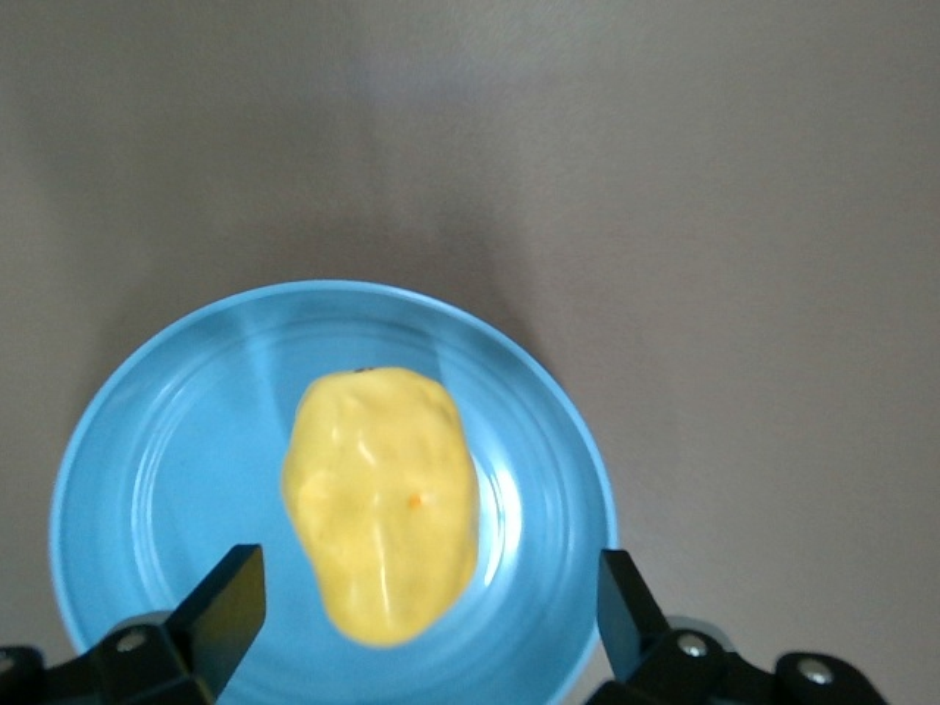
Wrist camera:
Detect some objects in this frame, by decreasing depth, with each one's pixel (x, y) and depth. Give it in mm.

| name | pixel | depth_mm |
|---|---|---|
| blue plastic plate | [174, 463] | 211 |
| yellow potato | [381, 489] | 163 |

